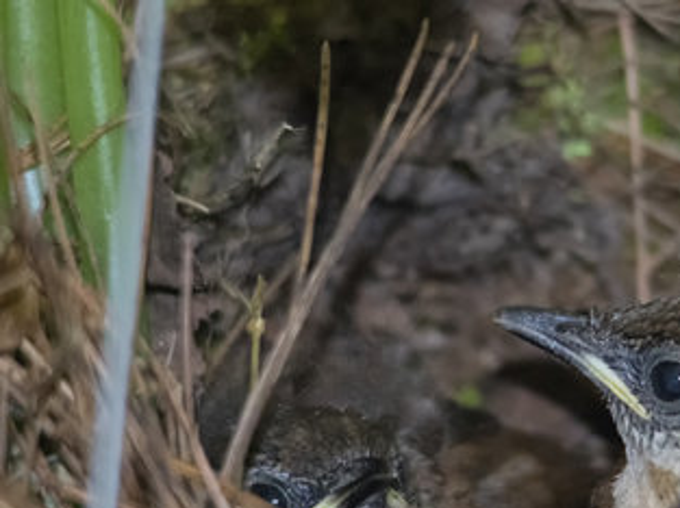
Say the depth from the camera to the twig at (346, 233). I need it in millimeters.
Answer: I'd estimate 224 millimeters.
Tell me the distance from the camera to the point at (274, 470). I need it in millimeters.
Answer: It's roughly 225 millimeters from the lens.
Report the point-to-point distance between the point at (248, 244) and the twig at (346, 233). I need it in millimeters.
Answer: Looks like 24 millimeters.
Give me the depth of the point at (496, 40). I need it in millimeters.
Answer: Looks like 253 millimeters.
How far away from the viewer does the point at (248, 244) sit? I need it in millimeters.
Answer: Approximately 244 millimeters.
